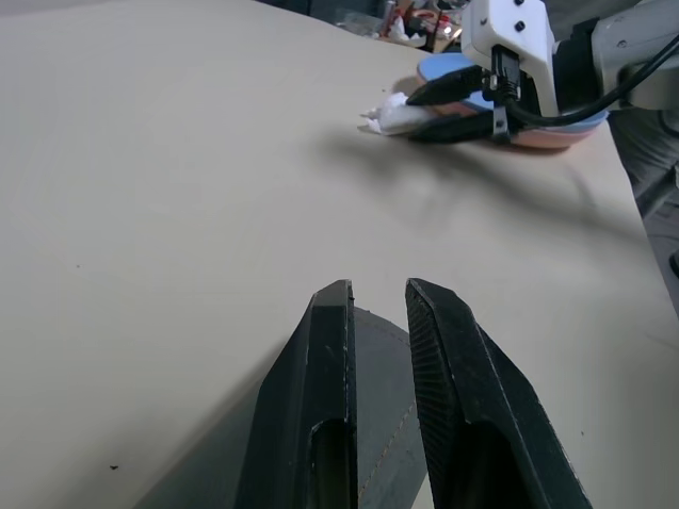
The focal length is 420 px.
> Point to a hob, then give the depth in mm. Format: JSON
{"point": null, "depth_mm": null}
